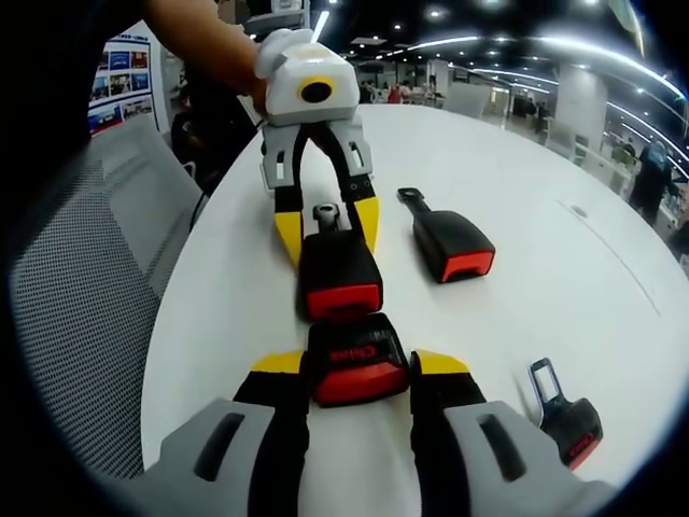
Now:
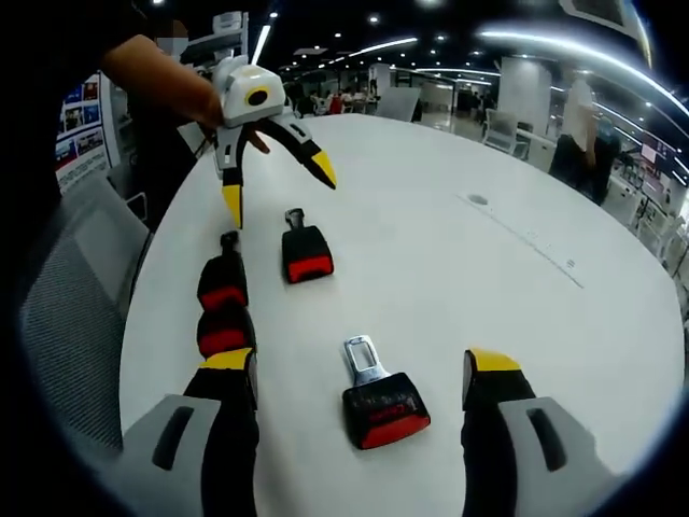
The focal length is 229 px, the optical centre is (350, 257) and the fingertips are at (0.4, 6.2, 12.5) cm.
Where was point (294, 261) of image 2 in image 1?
[453, 254]
